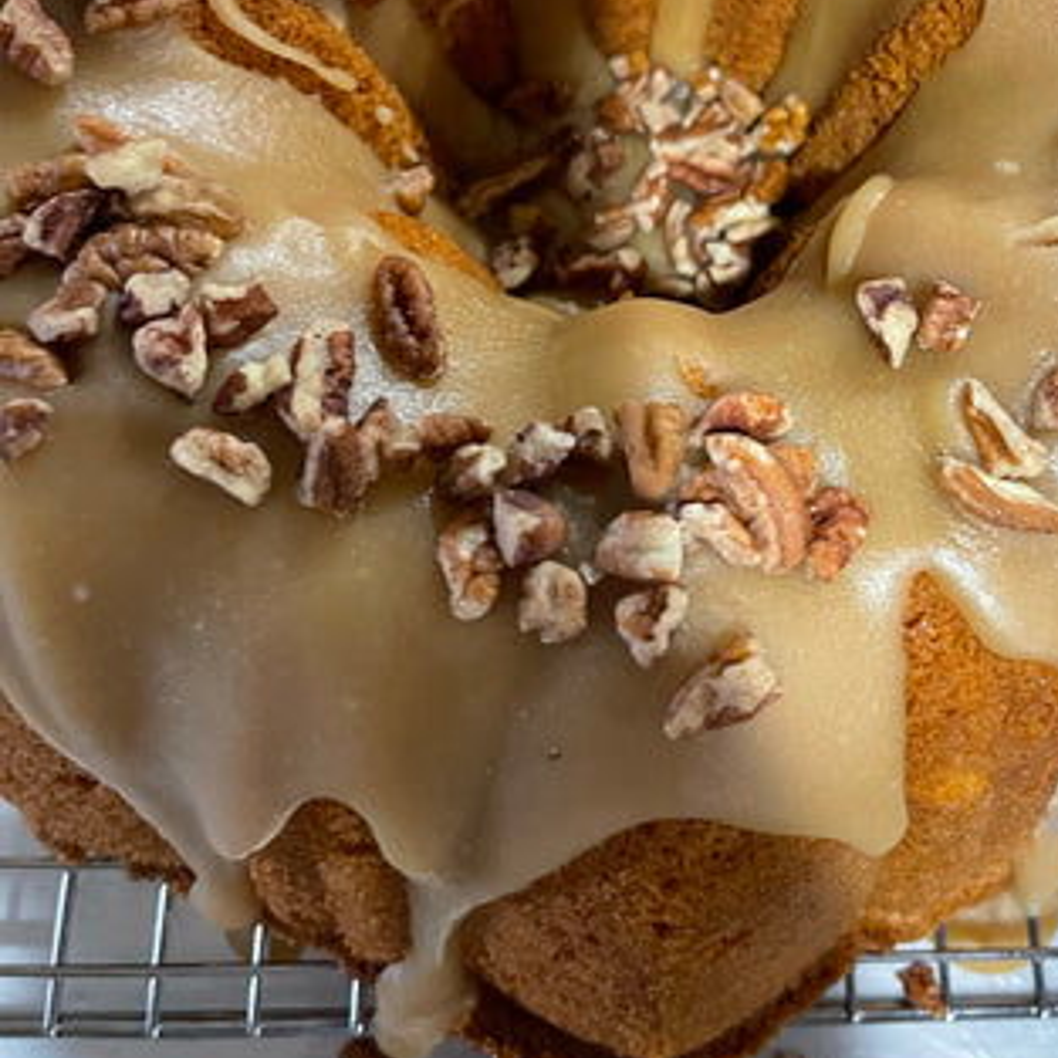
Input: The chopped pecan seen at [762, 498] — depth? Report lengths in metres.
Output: The chopped pecan seen at [762, 498] sits 0.408 metres from the camera.
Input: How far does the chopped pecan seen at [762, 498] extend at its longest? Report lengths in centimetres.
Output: Along its longest axis, the chopped pecan seen at [762, 498] measures 2.2 centimetres.
